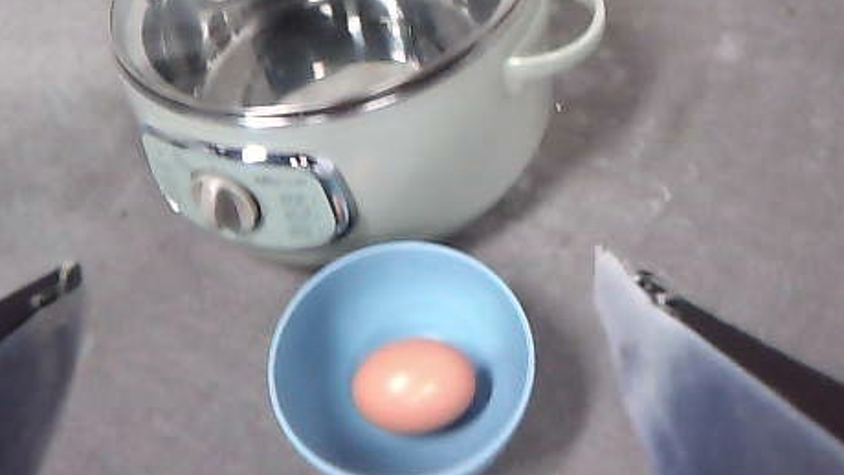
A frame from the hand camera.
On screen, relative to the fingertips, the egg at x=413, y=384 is lower.
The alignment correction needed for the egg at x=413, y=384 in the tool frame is 0.029 m right and 0.175 m down.
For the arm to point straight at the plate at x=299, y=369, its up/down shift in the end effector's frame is 0.181 m down.
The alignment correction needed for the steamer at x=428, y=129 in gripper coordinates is 0.037 m right and 0.071 m down.
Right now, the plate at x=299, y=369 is 0.281 m from the gripper tips.
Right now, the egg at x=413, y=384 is 0.264 m from the gripper tips.
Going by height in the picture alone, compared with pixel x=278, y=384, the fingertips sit higher.
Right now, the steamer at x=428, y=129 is 0.261 m from the gripper tips.
